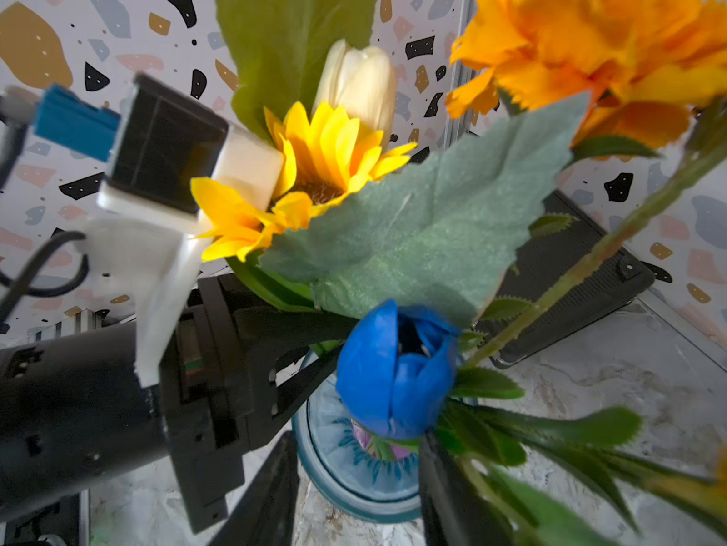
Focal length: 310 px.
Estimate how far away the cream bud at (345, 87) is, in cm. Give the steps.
True size: about 2.8 cm
Edges: (320, 79), (394, 102)
Size in the image = sqrt((394 - 320)^2 + (102 - 79)^2) = 77 px
Depth = focal length * true size / size in the image = 310 * 2.8 / 77 = 11.3 cm
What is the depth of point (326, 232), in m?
0.096
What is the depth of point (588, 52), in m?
0.075
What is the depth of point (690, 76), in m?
0.071
